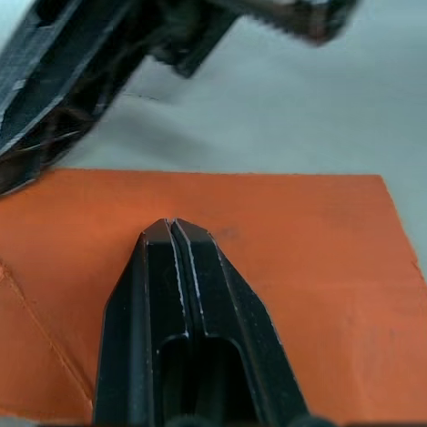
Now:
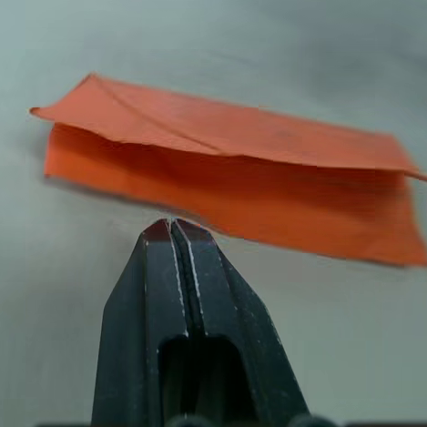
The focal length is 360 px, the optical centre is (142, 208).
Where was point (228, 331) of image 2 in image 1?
on the gripper
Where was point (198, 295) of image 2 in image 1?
on the gripper
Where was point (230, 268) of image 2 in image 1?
on the gripper
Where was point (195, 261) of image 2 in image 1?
on the gripper
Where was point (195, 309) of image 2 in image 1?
on the gripper
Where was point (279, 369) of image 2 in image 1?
on the gripper
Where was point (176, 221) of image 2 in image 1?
on the gripper
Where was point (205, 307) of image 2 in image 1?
on the gripper
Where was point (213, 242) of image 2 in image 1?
on the gripper
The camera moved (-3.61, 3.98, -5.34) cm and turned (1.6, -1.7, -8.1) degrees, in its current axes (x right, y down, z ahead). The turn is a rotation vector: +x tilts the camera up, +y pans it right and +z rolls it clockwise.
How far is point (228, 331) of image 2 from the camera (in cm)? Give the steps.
Same point in image 1: it moves with the camera, so can't triangulate
Estimated depth ≈ 5.9 cm
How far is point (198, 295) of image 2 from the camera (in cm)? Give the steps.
Same point in image 1: it moves with the camera, so can't triangulate
Estimated depth ≈ 6.3 cm
